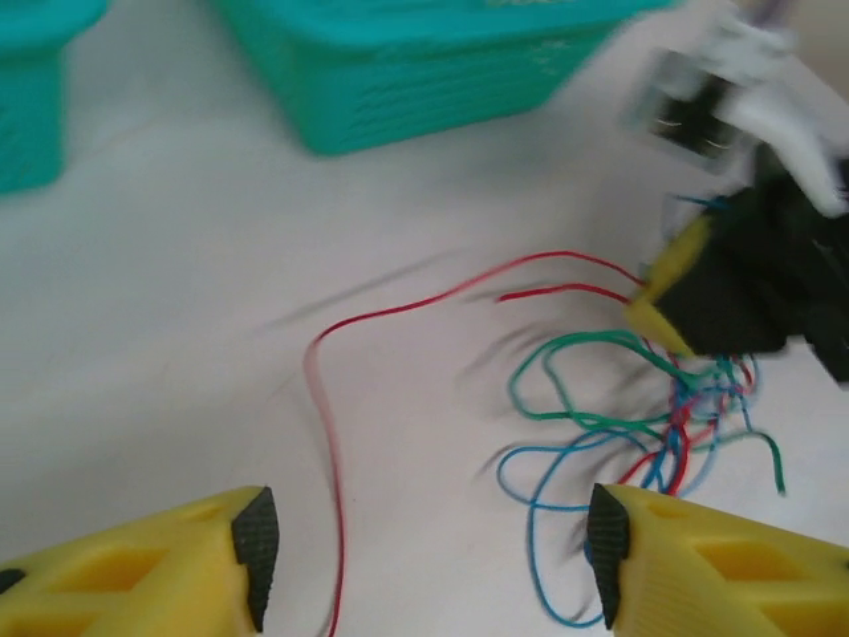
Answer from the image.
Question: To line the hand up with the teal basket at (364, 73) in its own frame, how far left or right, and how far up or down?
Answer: 3.0 cm to the left, 7.0 cm up

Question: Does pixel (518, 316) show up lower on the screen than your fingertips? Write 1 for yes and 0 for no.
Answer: 0

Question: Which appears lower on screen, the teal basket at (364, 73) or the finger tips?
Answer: the finger tips

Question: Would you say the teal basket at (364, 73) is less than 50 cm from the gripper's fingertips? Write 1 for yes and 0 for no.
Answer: 1

